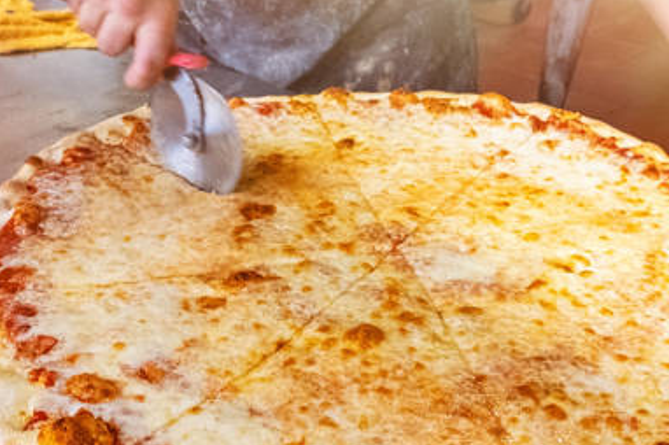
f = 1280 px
The pizza cutter seen at (195, 128) and the spot at (335, 419): which is further from the camera?
The pizza cutter seen at (195, 128)
Find out if the pizza seen at (389, 349) is farther than 140 centimeters from the camera
(yes/no)
No
Is the spot at (116, 302) farther from the camera than the spot at (79, 70), or is it the other way around?
The spot at (79, 70)
